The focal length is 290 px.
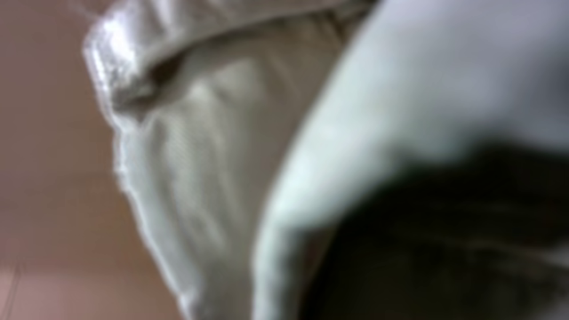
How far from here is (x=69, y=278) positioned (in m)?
0.996

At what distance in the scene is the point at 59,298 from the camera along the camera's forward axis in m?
0.964

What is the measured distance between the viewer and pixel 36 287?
3.124 ft

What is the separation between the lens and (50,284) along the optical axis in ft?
3.181

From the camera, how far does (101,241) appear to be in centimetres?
62.7

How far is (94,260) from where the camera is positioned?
0.758 m

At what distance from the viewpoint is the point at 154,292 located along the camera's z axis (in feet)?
3.536

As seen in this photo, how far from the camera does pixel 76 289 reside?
3.260 ft
